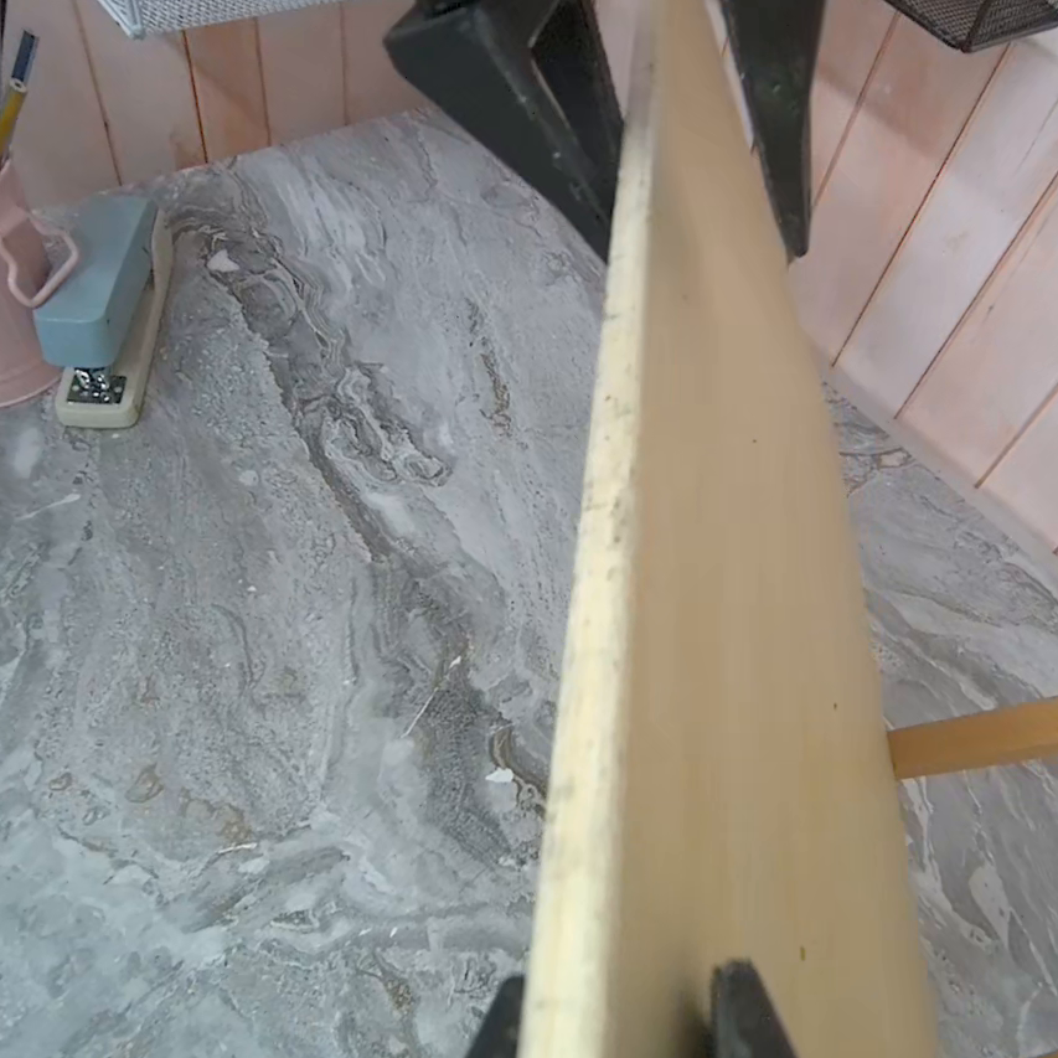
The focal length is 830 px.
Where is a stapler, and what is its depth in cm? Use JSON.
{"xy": [96, 323], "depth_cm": 43.4}
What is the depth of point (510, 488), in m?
0.509
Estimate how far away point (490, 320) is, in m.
0.591
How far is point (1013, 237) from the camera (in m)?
0.540
